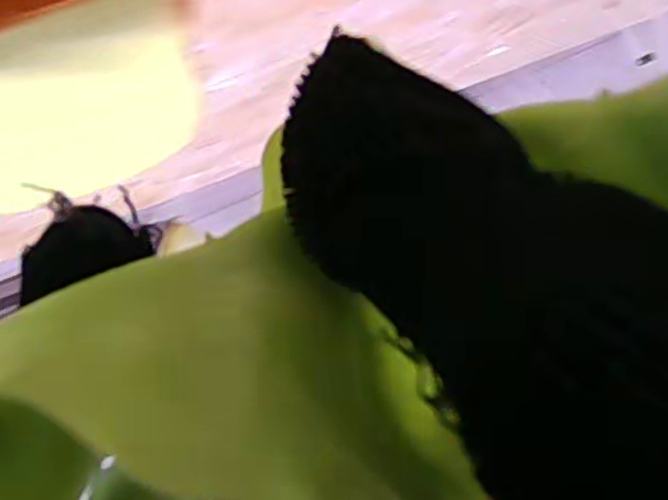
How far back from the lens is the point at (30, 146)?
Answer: 18.2 centimetres.
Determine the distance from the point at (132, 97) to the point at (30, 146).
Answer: 3.4 centimetres.
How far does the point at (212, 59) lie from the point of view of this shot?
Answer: 29.2 centimetres.
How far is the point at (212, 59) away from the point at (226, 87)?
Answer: 4.6 centimetres.
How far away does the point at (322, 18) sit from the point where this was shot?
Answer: 31.5 centimetres.
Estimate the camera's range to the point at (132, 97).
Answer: 17.4 centimetres.
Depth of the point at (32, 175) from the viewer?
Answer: 20.6 centimetres.
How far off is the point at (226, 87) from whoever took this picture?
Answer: 33.8 centimetres.
